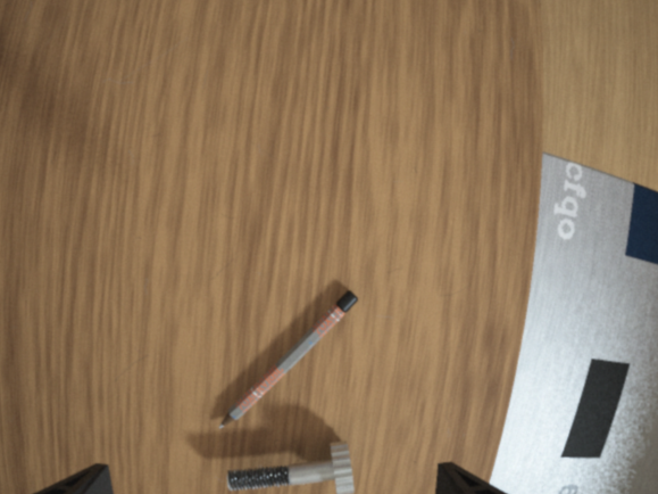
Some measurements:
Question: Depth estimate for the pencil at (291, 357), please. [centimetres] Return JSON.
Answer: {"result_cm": 22.8}

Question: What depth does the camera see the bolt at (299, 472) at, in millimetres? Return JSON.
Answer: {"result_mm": 218}

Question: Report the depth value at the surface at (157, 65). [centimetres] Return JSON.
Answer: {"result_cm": 22.6}

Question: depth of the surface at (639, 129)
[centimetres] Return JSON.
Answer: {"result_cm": 103.5}

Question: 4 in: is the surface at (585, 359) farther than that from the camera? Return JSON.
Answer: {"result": true}

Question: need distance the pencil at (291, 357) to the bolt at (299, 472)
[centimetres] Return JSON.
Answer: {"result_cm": 6.0}

